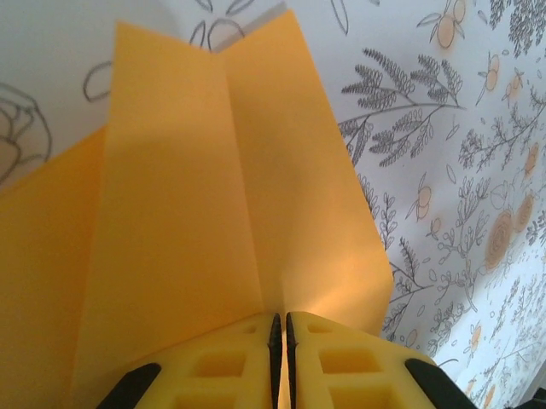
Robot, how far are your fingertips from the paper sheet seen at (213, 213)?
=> ~0.042 m
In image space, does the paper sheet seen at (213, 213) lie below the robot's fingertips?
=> no
